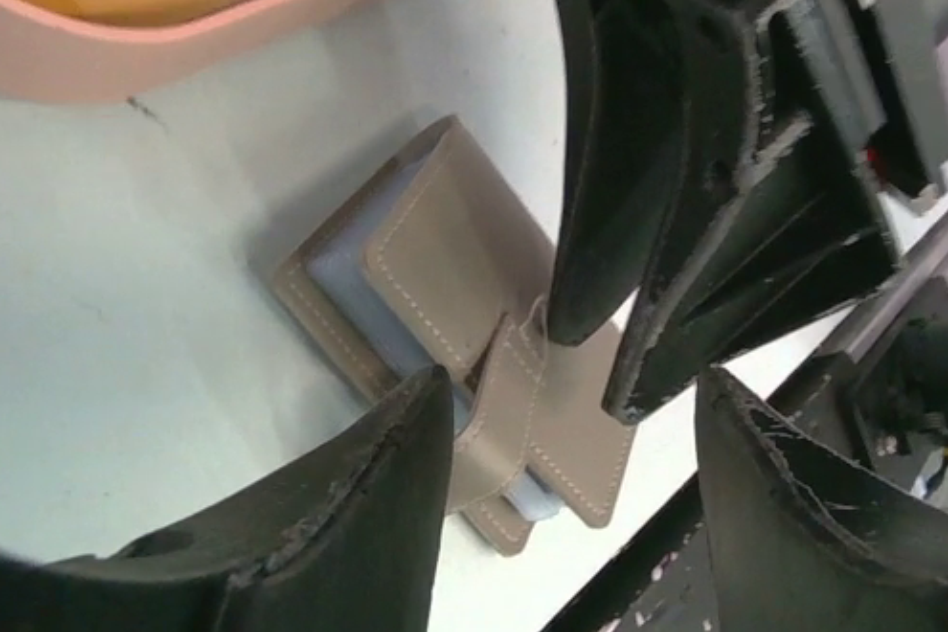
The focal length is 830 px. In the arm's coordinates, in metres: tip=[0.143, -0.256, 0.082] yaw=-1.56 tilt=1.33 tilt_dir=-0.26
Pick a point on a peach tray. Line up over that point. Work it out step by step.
Peach tray: pixel (54, 25)
Going straight down, the gripper lands at: (328, 431)
Gap right in the image ≈ -0.082 m
Gap up in the image ≈ 0.051 m
Image right, in the arm's axes = (cos(yaw), sin(yaw)) = (cos(-1.56), sin(-1.56)) = (0.011, -1.000)
Image up, in the arm's axes = (-sin(yaw), cos(yaw)) = (1.000, 0.011)
Move = gap right * image right + gap up * image up = -0.082 * (0.011, -1.000) + 0.051 * (1.000, 0.011) = (0.050, 0.083) m
Target = tip + move = (0.143, -0.256) + (0.050, 0.083) = (0.193, -0.173) m
Length of the move = sqrt(0.050^2 + 0.083^2) = 0.097 m
Already lined up (within 0.02 m)? 0.097 >= 0.02, so no
